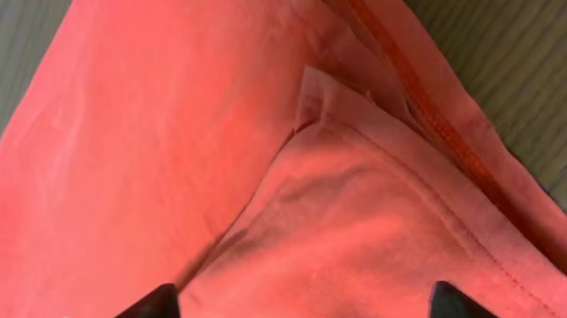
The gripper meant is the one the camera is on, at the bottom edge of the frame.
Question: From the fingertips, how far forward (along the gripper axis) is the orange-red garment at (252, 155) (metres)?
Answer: 0.111 m

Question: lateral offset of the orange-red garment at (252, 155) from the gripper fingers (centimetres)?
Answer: 2.6 cm to the left

